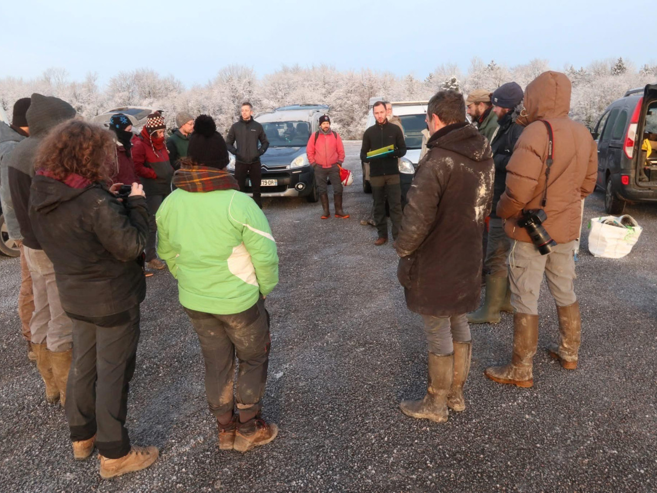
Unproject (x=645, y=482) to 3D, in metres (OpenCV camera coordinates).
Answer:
(1.66, 1.24, 2.42)

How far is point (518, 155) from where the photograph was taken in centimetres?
308

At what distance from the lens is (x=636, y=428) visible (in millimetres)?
2823

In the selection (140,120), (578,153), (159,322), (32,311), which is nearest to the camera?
(578,153)

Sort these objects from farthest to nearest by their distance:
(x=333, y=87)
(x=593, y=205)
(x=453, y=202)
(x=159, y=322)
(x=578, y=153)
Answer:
(x=333, y=87), (x=593, y=205), (x=159, y=322), (x=578, y=153), (x=453, y=202)

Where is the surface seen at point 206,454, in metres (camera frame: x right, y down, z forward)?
(-0.73, 1.25, 2.72)

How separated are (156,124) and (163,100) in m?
62.9

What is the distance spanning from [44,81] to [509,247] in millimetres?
77568

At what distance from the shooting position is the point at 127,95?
2379 inches

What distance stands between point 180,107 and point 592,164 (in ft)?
194

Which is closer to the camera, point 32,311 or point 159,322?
point 32,311

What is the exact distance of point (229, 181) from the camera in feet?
7.83

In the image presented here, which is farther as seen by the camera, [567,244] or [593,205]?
[593,205]

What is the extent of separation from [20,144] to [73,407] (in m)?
1.66

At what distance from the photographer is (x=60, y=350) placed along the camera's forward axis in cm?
296

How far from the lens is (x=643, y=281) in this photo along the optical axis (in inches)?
204

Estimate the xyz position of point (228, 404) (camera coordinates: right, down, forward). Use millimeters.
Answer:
(-585, 928, 2667)

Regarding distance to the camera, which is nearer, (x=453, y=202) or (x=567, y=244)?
(x=453, y=202)

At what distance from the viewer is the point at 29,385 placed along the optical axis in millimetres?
3528

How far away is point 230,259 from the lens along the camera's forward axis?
2.44 m

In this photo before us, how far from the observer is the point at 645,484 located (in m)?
2.41

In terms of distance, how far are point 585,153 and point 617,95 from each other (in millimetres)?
46472

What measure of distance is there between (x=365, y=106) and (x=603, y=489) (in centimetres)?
4886
